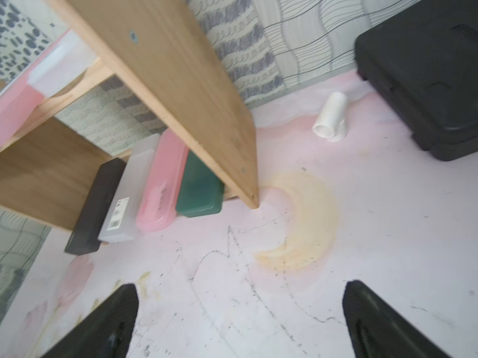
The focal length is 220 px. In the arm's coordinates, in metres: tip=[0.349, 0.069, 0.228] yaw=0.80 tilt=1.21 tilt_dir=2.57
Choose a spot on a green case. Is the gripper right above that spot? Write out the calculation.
Green case: at (200, 196)
Going straight down, the gripper lands at: (329, 339)
Error right in the picture ≈ -0.127 m
Error up in the picture ≈ 0.155 m
Picture right, in the arm's axes = (cos(yaw), sin(yaw)) = (cos(0.80), sin(0.80)) = (0.697, 0.717)
Picture up, in the arm's axes = (-sin(yaw), cos(yaw)) = (-0.717, 0.697)
Move = error right × picture right + error up × picture up = -0.127 × (0.697, 0.717) + 0.155 × (-0.717, 0.697) = (-0.200, 0.017) m
New position = tip + move = (0.349, 0.069) + (-0.200, 0.017) = (0.149, 0.086) m
Length of the move = √((-0.200)² + 0.017²) = 0.201 m
Lined up (within 0.02 m)? 0.201 ≥ 0.02, so no
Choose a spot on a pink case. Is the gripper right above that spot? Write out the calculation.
Pink case: at (156, 211)
Going straight down, the gripper lands at: (329, 339)
Error right in the picture ≈ -0.219 m
Error up in the picture ≈ 0.158 m
Picture right, in the arm's axes = (cos(yaw), sin(yaw)) = (cos(0.80), sin(0.80)) = (0.697, 0.717)
Picture up, in the arm's axes = (-sin(yaw), cos(yaw)) = (-0.717, 0.697)
Move = error right × picture right + error up × picture up = -0.219 × (0.697, 0.717) + 0.158 × (-0.717, 0.697) = (-0.266, -0.047) m
New position = tip + move = (0.349, 0.069) + (-0.266, -0.047) = (0.083, 0.022) m
Length of the move = √((-0.266)² + (-0.047)²) = 0.270 m
Lined up (within 0.02 m)? 0.270 ≥ 0.02, so no
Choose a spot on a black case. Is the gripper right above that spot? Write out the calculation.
Black case: at (84, 242)
Going straight down, the gripper lands at: (329, 339)
Error right in the picture ≈ -0.387 m
Error up in the picture ≈ 0.137 m
Picture right, in the arm's axes = (cos(yaw), sin(yaw)) = (cos(0.80), sin(0.80)) = (0.697, 0.717)
Picture up, in the arm's axes = (-sin(yaw), cos(yaw)) = (-0.717, 0.697)
Move = error right × picture right + error up × picture up = -0.387 × (0.697, 0.717) + 0.137 × (-0.717, 0.697) = (-0.368, -0.182) m
New position = tip + move = (0.349, 0.069) + (-0.368, -0.182) = (-0.019, -0.113) m
Length of the move = √((-0.368)² + (-0.182)²) = 0.411 m
Lined up (within 0.02 m)? 0.411 ≥ 0.02, so no
